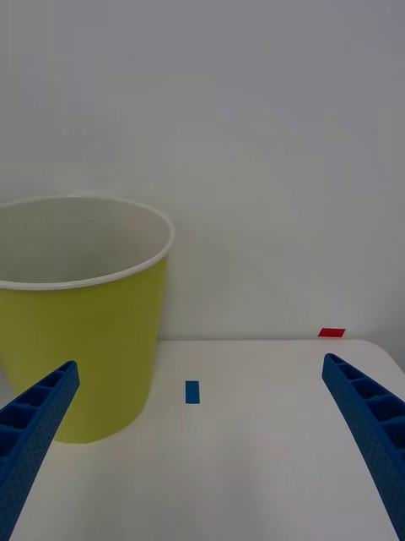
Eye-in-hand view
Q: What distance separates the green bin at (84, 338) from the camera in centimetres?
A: 28.1
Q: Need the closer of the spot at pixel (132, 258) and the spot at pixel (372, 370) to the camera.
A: spot at pixel (132, 258)
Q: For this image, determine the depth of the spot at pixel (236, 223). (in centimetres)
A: 44.7
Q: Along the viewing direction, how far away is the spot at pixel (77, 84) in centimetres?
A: 35.1
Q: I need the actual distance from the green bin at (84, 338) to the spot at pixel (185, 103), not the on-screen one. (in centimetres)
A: 27.2
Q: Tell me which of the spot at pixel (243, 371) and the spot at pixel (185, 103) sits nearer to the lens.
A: spot at pixel (185, 103)
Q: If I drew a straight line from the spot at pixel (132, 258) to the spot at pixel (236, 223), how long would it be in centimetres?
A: 14.5
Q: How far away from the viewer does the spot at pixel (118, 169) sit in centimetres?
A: 39.7
